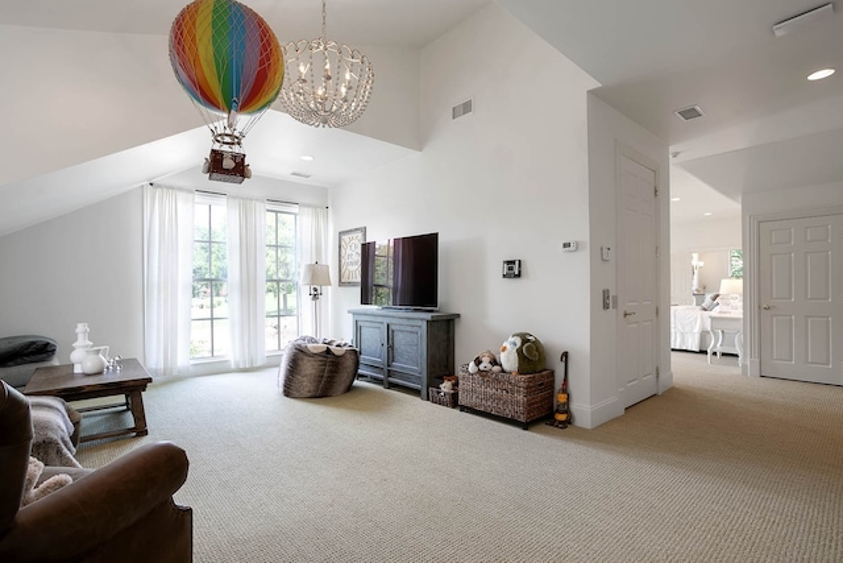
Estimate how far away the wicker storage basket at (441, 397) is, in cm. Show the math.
Edges: (428, 395), (458, 399)
Real span ≈ 29.0 cm
Span in the image = sqrt((458 - 428)^2 + (399 - 395)^2) = 30 px
Focal length ≈ 420 px
Depth = focal length * real span / span in the image = 420 * 29.0 / 30 = 406.0 cm
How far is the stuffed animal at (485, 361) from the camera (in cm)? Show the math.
Edges: (467, 369), (502, 367)
Real span ≈ 30.5 cm
Span in the image = sqrt((502 - 467)^2 + (369 - 367)^2) = 35 px
Depth = focal length * real span / span in the image = 420 * 30.5 / 35 = 366.0 cm
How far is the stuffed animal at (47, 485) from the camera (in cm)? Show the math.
Edges: (24, 480), (72, 480)
Real span ≈ 13.8 cm
Span in the image = 72 - 24 = 48 px
Depth = focal length * real span / span in the image = 420 * 13.8 / 48 = 120.8 cm
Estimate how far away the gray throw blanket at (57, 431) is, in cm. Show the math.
Edges: (53, 397), (53, 466)
Real span ≈ 36.5 cm
Span in the image = 466 - 397 = 69 px
Depth = focal length * real span / span in the image = 420 * 36.5 / 69 = 222.2 cm
